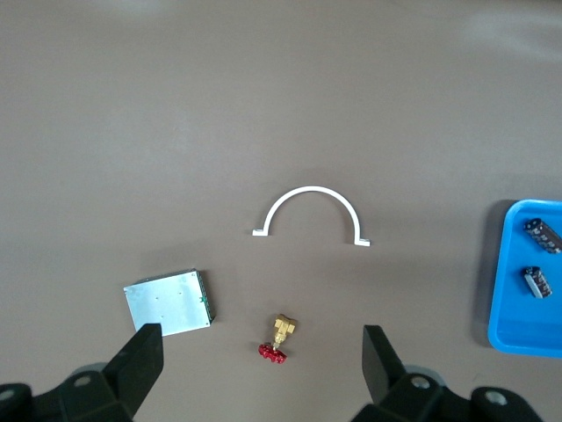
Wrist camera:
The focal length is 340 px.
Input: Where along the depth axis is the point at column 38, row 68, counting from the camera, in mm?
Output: 582 millimetres
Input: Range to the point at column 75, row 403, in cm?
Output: 9.4 centimetres
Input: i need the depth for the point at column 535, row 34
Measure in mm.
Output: 555 millimetres
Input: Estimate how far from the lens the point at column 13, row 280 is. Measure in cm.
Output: 61.8 centimetres
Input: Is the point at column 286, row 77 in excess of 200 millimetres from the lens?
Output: yes
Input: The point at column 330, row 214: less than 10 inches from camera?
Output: no
